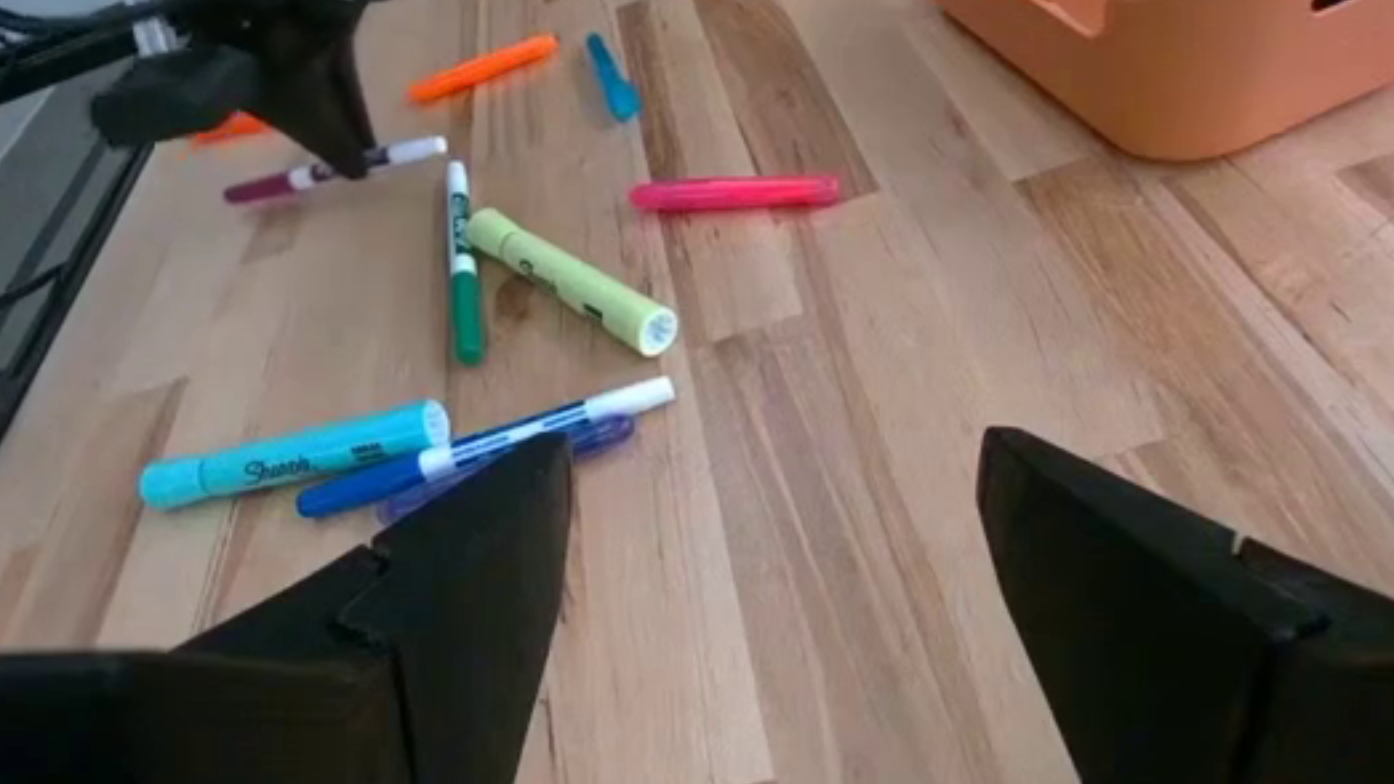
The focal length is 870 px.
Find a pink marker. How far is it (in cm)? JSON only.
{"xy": [814, 190], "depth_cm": 34.0}
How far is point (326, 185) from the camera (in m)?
0.47
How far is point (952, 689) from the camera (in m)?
0.21
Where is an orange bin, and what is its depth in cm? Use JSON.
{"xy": [1195, 57], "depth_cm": 25.8}
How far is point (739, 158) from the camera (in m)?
0.38
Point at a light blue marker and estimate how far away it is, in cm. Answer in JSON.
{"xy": [329, 449], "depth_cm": 30.8}
